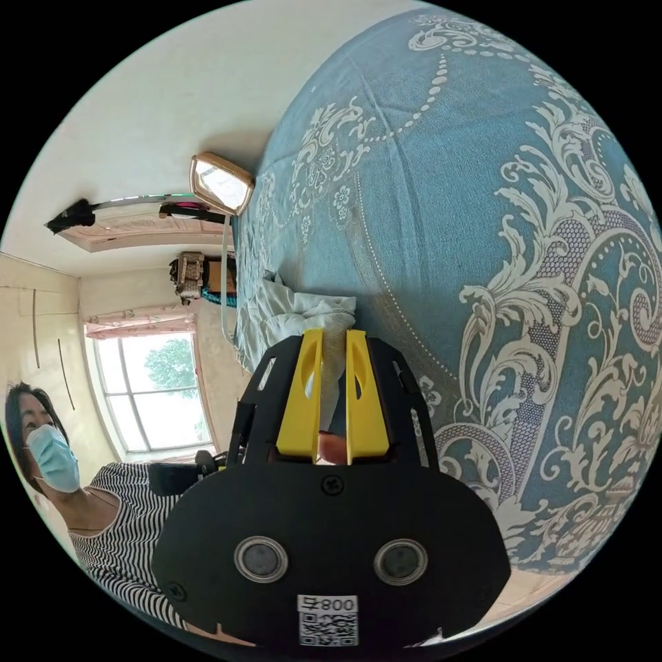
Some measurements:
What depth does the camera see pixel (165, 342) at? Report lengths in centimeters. Roughly 268.5 cm.
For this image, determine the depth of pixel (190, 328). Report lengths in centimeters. Roughly 278.0 cm.
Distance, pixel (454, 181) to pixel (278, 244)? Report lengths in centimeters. Roughly 47.3 cm.
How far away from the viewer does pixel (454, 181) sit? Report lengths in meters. Roughly 0.121 m.
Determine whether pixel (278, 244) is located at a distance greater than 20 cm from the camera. Yes.
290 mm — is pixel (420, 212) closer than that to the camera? Yes.
